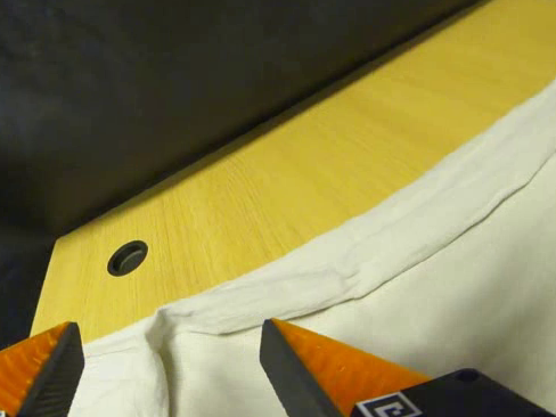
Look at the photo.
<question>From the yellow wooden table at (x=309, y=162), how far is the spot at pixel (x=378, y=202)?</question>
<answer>0.110 meters</answer>
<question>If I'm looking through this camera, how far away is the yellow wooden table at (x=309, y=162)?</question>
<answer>0.373 meters</answer>
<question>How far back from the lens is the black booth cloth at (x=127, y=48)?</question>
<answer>0.316 meters</answer>
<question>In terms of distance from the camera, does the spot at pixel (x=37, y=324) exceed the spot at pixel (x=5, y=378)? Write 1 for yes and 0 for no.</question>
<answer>1</answer>
